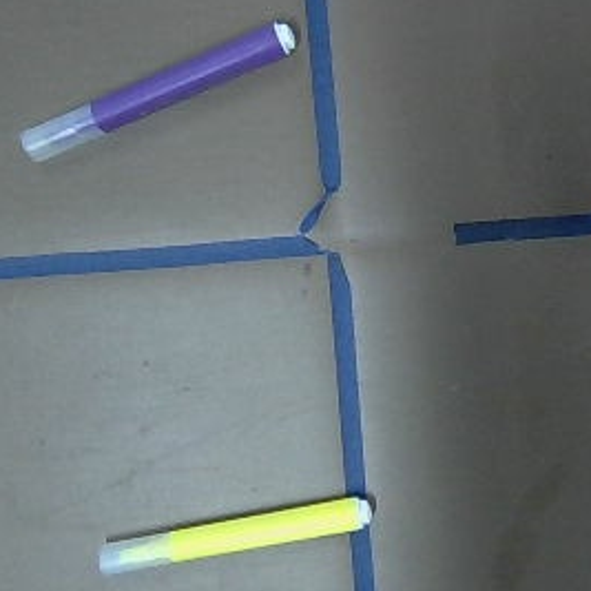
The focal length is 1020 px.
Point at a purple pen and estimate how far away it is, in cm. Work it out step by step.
Location: (156, 91)
Opposite edges: (23, 149), (295, 32)
Apparent size = √((295 − 23)² + (149 − 32)²) = 296 px
Real size ≈ 13.8 cm
Distance = focal length × real size / apparent size = 1020 × 13.8 / 296 = 47.6 cm
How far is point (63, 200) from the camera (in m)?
0.48
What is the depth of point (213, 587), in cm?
50.8
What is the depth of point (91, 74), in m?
0.47
